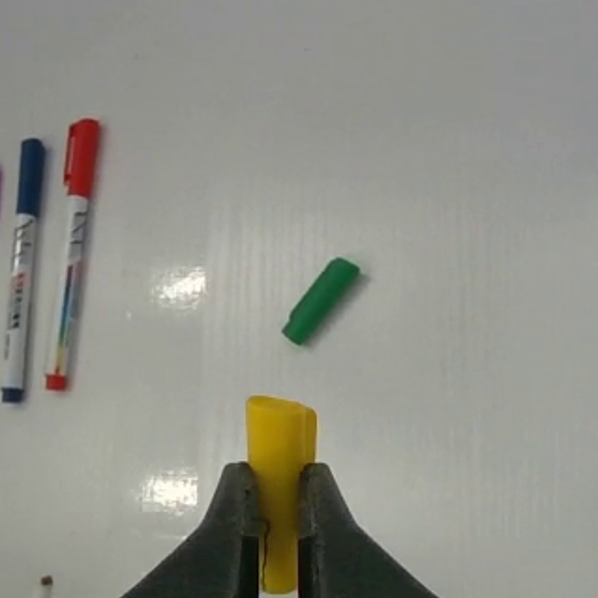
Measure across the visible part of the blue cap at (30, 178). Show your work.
True size ≈ 4.0 cm
Edge pixels: (28, 214), (33, 139)
Size in the image = √((33 − 28)² + (214 − 139)²) = 75 px
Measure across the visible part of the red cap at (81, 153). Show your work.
True size ≈ 4.0 cm
Edge pixels: (76, 194), (86, 118)
Size in the image = √((86 − 76)² + (194 − 118)²) = 77 px
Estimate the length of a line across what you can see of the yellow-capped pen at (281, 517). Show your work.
True size ≈ 3.4 cm
Edge pixels: (281, 400), (281, 593)
Size in the image = 593 − 400 = 193 px
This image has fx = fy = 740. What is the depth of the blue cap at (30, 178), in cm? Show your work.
Distance = focal length × true size / size in the image = 740 × 4.0 / 75 = 39.5 cm
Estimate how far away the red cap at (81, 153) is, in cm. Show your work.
Distance = focal length × true size / size in the image = 740 × 4.0 / 77 = 38.4 cm
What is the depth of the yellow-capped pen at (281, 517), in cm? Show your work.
Distance = focal length × true size / size in the image = 740 × 3.4 / 193 = 13.0 cm
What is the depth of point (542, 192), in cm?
28.7
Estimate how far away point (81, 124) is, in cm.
37.4
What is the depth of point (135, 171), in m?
0.369
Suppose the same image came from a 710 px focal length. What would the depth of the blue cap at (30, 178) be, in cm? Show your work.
Distance = focal length × true size / size in the image = 710 × 4.0 / 75 = 37.9 cm
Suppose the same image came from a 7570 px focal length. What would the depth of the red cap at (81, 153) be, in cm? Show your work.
Distance = focal length × true size / size in the image = 7570 × 4.0 / 77 = 393.2 cm
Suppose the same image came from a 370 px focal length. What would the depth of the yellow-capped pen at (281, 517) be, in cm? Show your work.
Distance = focal length × true size / size in the image = 370 × 3.4 / 193 = 6.5 cm
